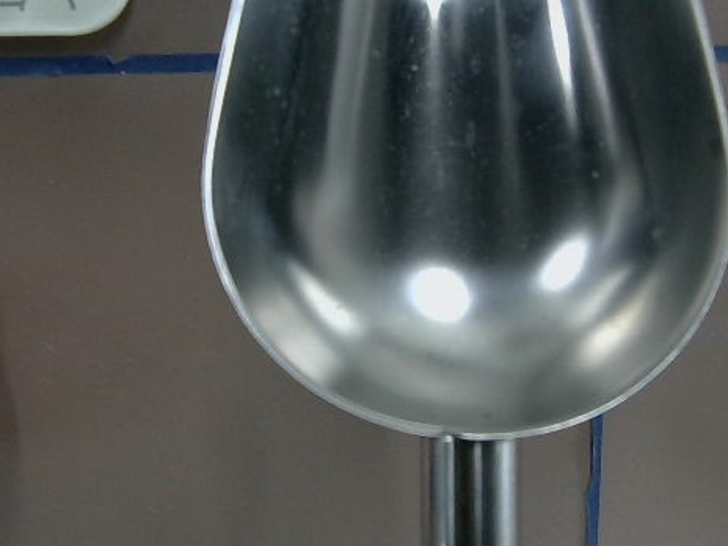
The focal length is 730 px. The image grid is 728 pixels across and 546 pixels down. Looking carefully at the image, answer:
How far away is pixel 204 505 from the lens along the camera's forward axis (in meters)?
0.43

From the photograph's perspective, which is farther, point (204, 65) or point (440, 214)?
point (204, 65)

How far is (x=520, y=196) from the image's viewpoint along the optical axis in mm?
146

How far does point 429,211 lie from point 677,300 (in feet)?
0.17

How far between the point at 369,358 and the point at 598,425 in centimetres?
32.1

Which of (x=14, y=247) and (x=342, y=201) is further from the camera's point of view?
(x=14, y=247)

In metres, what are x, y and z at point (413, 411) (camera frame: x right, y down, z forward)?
(0.009, 0.024, 0.127)

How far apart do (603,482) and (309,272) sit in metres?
0.34

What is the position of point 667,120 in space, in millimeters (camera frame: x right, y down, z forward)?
(62, -31, 146)

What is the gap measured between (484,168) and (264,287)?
0.05m

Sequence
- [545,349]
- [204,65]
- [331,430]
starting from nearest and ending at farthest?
[545,349]
[204,65]
[331,430]

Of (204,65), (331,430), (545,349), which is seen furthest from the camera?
(331,430)

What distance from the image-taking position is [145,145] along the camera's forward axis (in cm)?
39.6

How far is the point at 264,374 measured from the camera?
1.373 ft

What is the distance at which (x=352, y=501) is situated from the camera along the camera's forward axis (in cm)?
43.1

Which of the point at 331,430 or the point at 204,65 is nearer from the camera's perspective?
the point at 204,65

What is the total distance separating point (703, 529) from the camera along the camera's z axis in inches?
16.91

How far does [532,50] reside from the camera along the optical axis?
5.88 inches

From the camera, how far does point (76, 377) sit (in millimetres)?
421

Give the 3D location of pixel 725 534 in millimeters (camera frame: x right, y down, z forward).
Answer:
(221, 160, 430)

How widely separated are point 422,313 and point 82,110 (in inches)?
12.33

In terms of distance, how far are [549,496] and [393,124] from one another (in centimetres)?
34.0

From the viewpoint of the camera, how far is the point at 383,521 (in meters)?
0.43
